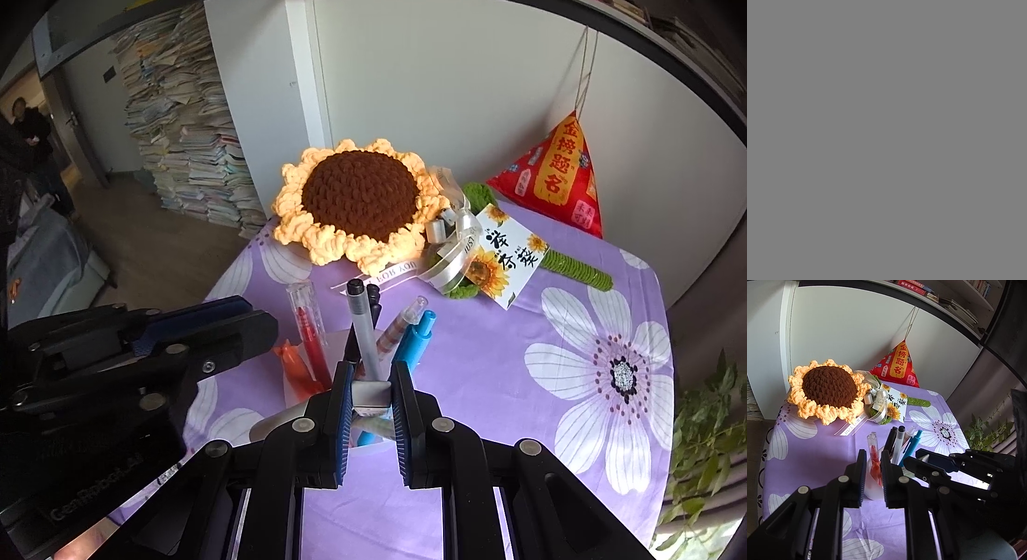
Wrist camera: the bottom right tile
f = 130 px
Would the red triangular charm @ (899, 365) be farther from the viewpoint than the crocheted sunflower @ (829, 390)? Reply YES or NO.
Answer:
YES
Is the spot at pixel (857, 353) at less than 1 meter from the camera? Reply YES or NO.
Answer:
YES
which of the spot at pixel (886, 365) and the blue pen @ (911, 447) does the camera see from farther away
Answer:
the spot at pixel (886, 365)
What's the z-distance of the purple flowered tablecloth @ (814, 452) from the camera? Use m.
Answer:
0.225 meters
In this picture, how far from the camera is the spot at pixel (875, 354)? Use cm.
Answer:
56.6 centimeters
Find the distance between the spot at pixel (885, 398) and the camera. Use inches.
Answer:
12.3 inches
